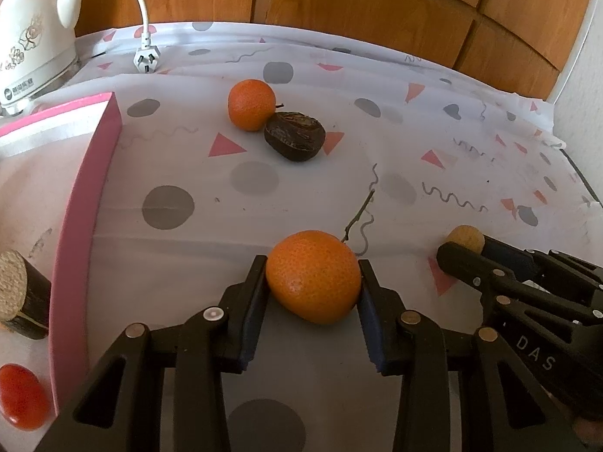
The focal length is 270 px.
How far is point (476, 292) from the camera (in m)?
0.14
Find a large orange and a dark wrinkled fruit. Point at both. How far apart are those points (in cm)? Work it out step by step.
Large orange: at (312, 271), depth ≈ 9.5 cm
Dark wrinkled fruit: at (297, 136), depth ≈ 16.8 cm
Difference in the image plane ≈ 6.6 cm
Depth difference = 16.8 − 9.5 = 7.3 cm
Total distance = √(difference in the image plane² + depth difference²) = √(6.6² + 7.3²) = 9.8 cm
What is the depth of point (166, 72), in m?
0.22
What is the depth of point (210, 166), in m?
0.16
